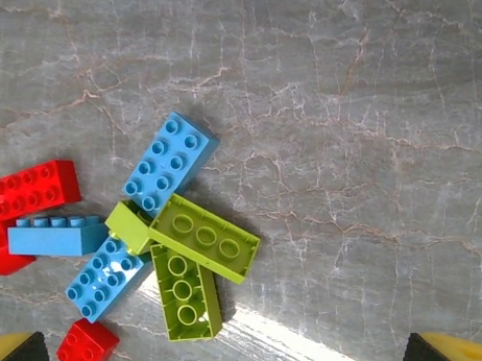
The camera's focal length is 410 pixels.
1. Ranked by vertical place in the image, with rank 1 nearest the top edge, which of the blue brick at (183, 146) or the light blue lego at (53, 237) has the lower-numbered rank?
the blue brick
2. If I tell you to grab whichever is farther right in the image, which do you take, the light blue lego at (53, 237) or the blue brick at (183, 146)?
the blue brick
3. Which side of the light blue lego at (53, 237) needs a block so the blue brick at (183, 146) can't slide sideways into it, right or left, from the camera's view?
right
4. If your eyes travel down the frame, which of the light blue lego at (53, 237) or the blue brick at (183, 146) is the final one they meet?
the light blue lego
